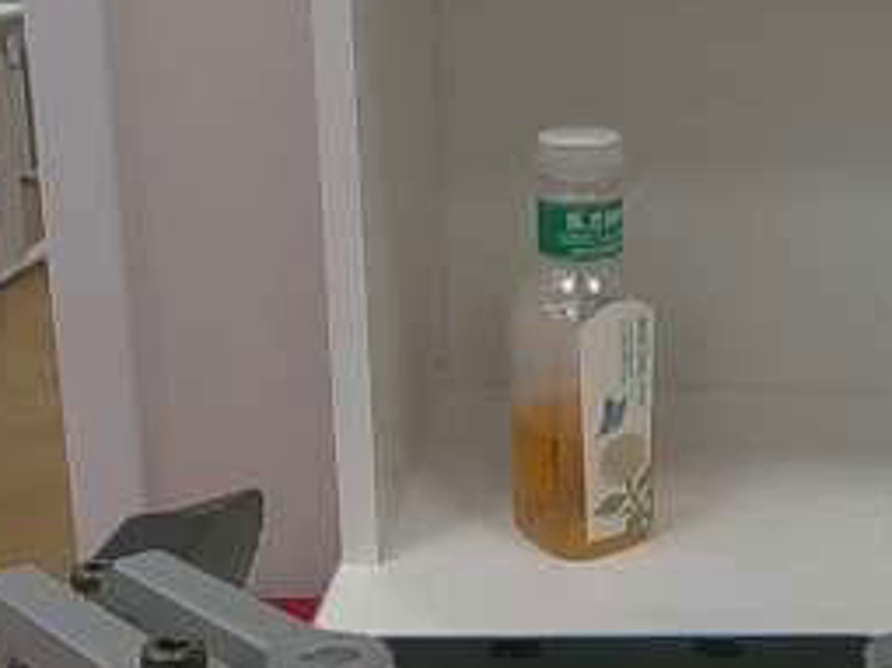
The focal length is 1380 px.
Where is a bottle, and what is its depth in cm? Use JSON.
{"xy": [585, 354], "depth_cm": 63.6}
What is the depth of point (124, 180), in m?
0.89
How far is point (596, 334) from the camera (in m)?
0.64
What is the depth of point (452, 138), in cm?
85.5
